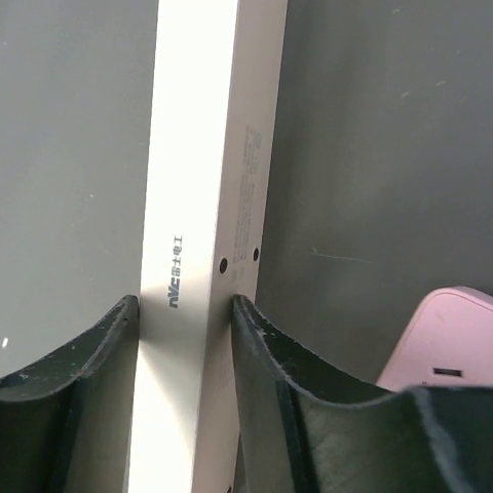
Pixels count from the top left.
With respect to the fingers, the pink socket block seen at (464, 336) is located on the right.
